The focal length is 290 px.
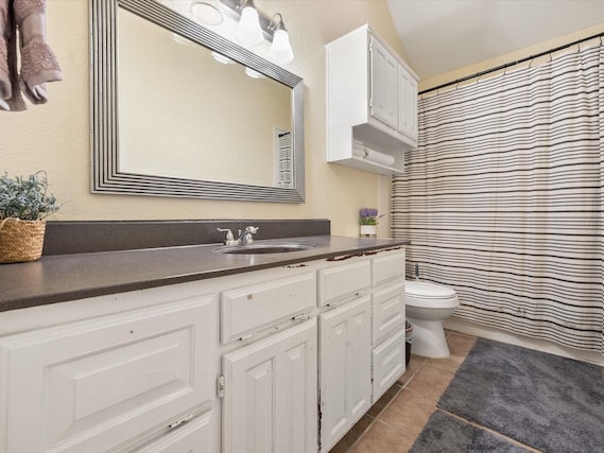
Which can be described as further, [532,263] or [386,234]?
[386,234]

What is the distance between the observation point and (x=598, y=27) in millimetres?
2075

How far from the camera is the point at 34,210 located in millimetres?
783

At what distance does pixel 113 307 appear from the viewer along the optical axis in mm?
553

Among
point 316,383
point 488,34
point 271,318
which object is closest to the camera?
point 271,318

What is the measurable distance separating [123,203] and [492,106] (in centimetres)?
262

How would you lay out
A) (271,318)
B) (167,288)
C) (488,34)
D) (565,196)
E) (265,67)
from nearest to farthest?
(167,288) < (271,318) < (265,67) < (565,196) < (488,34)

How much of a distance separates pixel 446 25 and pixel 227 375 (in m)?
3.01

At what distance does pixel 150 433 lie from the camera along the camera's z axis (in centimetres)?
60

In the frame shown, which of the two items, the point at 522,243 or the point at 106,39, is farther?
the point at 522,243

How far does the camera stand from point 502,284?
2206mm

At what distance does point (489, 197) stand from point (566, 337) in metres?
1.06

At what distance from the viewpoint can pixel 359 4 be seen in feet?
7.31

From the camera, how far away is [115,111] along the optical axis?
1027mm

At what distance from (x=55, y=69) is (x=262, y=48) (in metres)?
1.19

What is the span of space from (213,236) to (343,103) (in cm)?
122

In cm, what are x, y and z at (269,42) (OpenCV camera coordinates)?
(-19, -103, 159)

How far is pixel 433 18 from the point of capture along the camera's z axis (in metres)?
2.43

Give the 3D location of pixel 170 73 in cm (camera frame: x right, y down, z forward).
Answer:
(-56, -65, 121)

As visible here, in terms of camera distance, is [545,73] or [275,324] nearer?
[275,324]

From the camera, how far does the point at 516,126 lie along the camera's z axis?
2.15 meters

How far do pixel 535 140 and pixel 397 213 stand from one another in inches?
44.4

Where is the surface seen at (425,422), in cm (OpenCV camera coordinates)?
(59, 94, 137)
